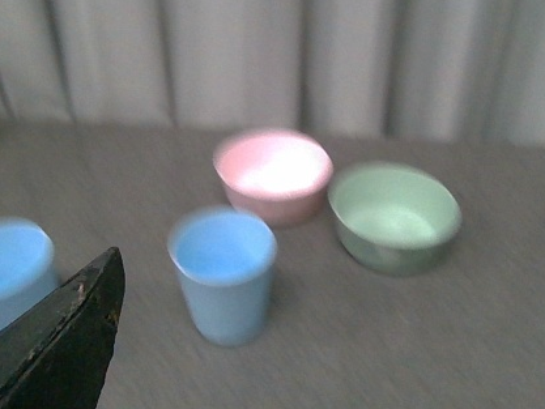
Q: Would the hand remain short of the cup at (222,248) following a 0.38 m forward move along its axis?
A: no
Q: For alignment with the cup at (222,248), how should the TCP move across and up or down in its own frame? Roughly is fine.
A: left by 0.06 m, down by 0.22 m
